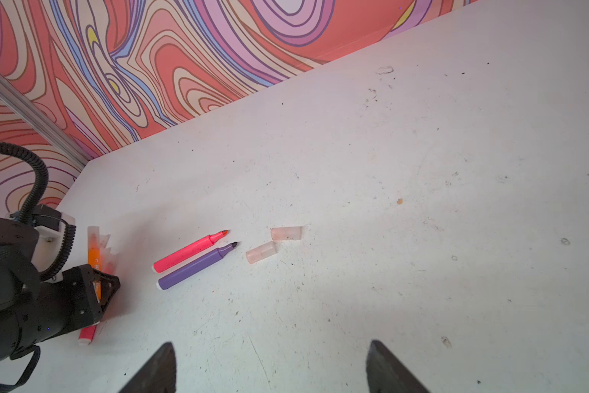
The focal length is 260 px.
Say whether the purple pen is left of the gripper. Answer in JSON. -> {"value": true}
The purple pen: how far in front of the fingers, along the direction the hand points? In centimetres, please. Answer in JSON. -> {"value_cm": 21.5}
